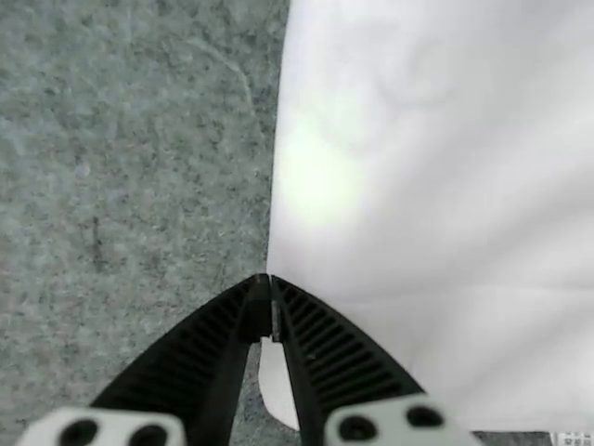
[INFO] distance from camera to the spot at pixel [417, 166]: 13.0 centimetres.
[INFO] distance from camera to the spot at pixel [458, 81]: 12.6 centimetres.
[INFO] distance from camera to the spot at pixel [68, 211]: 13.3 centimetres.
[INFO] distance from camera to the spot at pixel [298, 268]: 13.4 centimetres.
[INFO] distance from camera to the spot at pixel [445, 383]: 14.1 centimetres.
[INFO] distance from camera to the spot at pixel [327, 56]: 12.4 centimetres.
